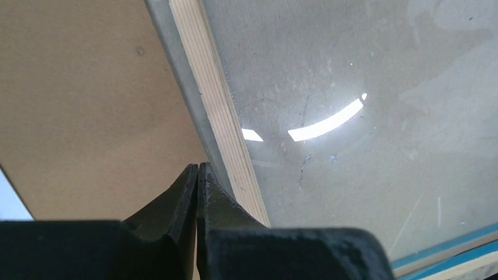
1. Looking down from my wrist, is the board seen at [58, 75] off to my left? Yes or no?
yes
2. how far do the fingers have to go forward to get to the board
roughly 54 millimetres
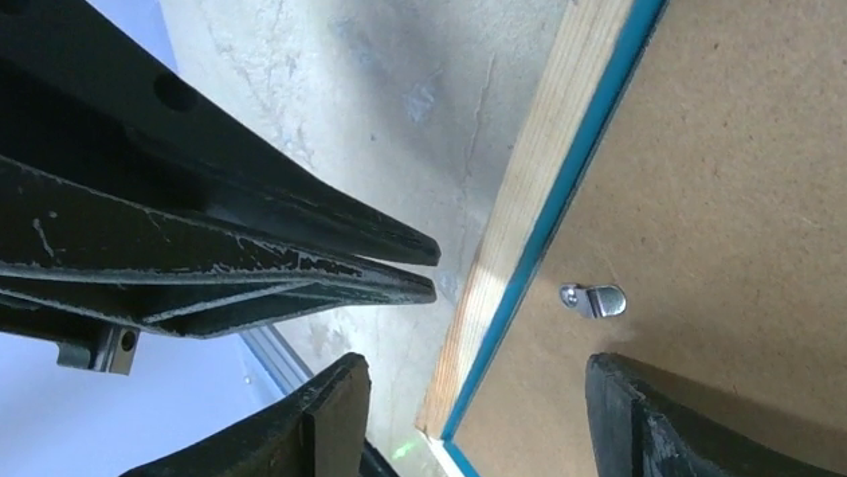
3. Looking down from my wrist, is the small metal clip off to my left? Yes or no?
no
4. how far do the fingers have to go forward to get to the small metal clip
roughly 10 millimetres
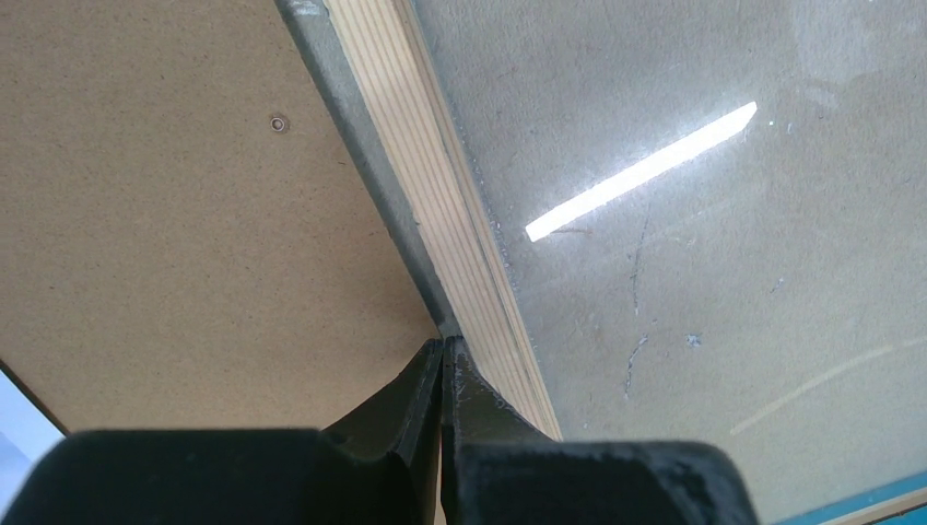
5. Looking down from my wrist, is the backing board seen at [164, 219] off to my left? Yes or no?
yes
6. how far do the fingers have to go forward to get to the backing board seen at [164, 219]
roughly 18 millimetres
